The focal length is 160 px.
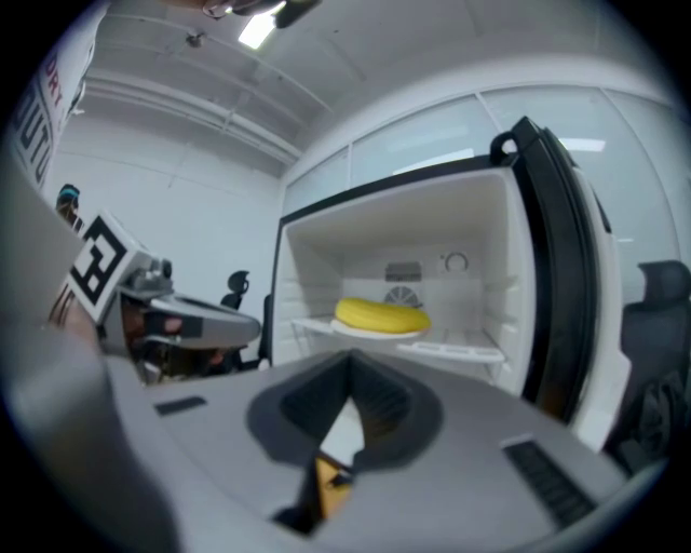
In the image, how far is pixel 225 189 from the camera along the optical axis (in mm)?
1468

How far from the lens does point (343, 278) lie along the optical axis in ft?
1.46

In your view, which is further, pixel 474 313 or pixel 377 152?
pixel 377 152

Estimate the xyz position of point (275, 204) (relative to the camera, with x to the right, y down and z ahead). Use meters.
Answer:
(-0.926, -0.893, 1.893)

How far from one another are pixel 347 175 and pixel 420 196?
1249 mm

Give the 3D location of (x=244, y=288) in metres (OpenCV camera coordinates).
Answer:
(-0.774, 0.113, 1.093)

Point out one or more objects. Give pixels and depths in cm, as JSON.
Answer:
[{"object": "corn", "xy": [382, 315], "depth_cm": 22.9}]

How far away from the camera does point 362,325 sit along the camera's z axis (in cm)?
23.5

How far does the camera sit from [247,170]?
166.8 centimetres

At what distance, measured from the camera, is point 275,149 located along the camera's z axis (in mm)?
1594

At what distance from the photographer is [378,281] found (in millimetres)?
386

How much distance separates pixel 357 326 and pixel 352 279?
8.06 inches

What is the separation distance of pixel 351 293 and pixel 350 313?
0.580ft

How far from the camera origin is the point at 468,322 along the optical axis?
26.0cm

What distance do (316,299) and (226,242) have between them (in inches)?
65.27

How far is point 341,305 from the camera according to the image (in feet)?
0.88

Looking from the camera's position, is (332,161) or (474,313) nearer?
(474,313)

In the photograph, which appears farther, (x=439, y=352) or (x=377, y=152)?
(x=377, y=152)
